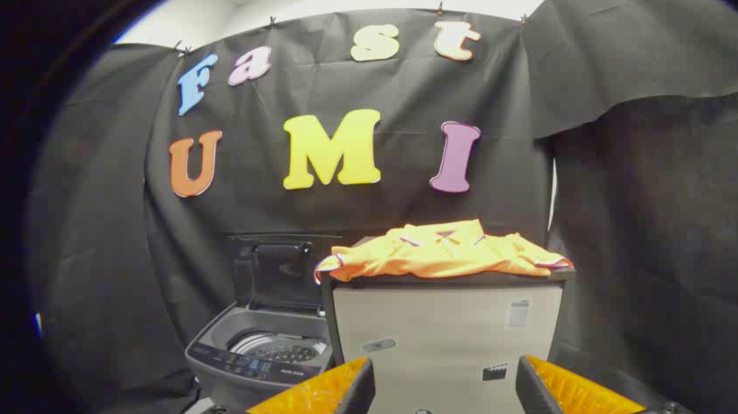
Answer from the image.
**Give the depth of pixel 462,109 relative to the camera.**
Maybe 37 inches.

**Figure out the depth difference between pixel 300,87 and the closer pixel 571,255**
Close to 11 inches.

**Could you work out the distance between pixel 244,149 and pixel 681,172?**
I get 54 inches.

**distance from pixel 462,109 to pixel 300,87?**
Around 25 inches.

